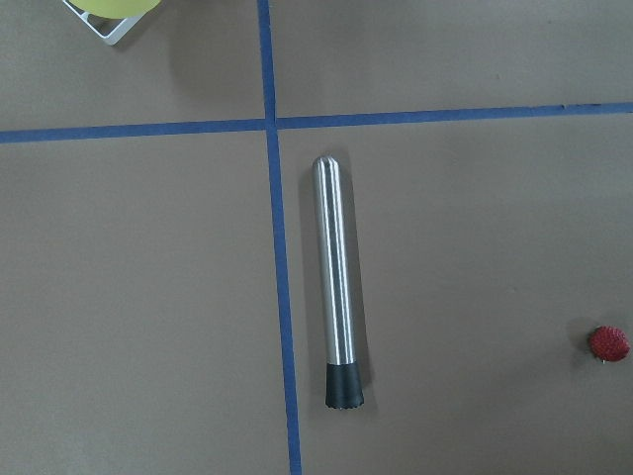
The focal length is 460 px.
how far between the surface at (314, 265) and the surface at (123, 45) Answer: 24.5 cm
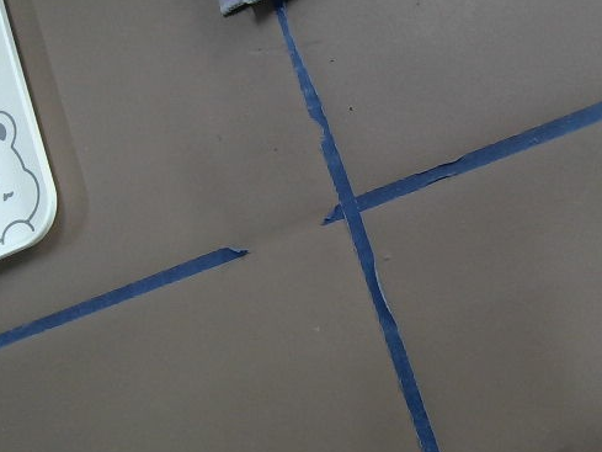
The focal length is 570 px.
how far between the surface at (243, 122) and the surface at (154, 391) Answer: 19.1 cm
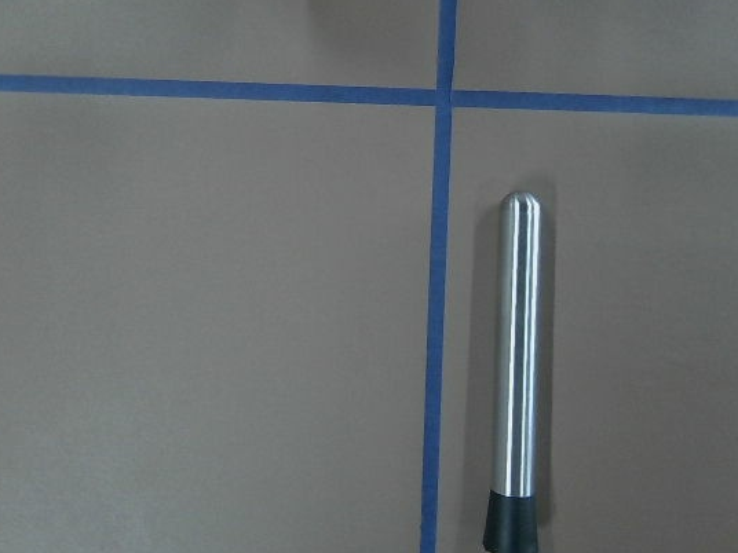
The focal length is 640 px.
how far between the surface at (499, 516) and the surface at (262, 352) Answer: 16.7 cm
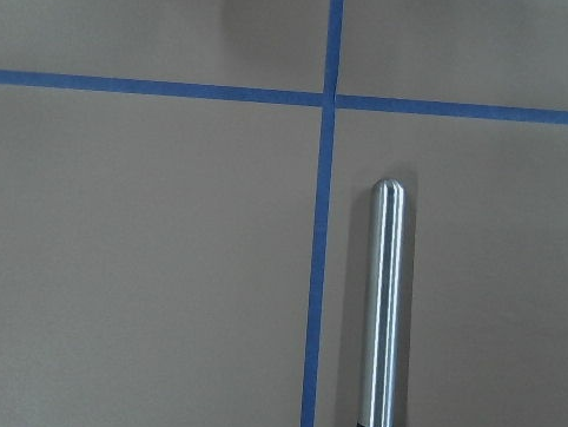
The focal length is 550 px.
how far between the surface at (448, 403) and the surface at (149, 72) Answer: 32.3 cm
